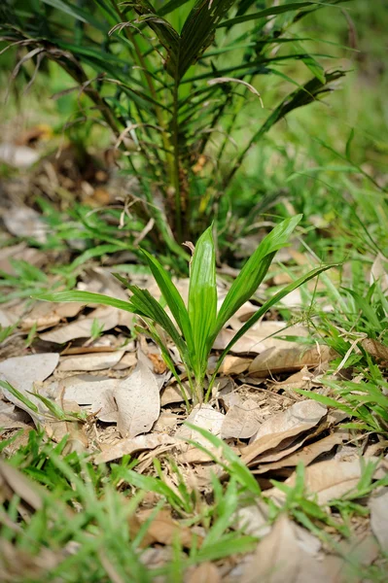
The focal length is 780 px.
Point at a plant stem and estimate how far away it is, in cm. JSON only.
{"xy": [177, 162], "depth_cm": 102.1}
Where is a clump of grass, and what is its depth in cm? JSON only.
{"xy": [198, 305], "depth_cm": 84.8}
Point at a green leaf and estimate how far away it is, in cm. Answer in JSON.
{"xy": [202, 298], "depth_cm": 84.4}
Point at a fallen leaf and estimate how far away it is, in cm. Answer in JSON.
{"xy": [304, 453], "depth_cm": 81.7}
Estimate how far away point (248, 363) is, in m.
0.960
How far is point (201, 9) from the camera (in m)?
0.829
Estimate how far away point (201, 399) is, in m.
0.886
